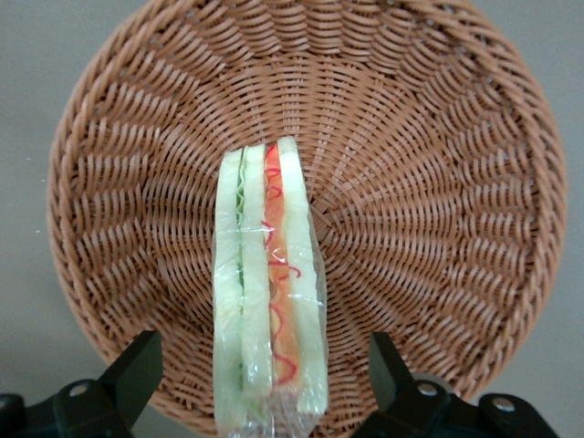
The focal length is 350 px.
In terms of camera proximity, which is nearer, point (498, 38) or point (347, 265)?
point (498, 38)

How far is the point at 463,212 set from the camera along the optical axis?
239 mm

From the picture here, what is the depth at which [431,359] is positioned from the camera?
23.7cm

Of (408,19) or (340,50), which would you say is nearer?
(408,19)

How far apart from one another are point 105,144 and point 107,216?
4.5 cm

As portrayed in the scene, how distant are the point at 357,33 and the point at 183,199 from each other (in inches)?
5.83

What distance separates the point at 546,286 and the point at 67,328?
0.333 meters

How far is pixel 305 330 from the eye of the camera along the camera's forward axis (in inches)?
6.18

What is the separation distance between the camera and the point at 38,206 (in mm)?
256

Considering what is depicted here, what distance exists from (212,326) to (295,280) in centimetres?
12.2

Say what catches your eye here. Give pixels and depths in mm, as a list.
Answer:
- basket (438, 174): 230 mm

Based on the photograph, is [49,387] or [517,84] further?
[49,387]

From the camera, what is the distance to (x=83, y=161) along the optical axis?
0.202 m

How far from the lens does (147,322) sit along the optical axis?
0.242 m

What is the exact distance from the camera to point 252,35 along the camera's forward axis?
205 millimetres

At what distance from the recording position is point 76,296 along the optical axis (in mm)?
216

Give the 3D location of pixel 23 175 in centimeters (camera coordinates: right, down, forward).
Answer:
(-19.4, -3.4, 25.2)

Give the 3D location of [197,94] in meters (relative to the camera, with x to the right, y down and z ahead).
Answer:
(-0.062, -0.083, 0.226)
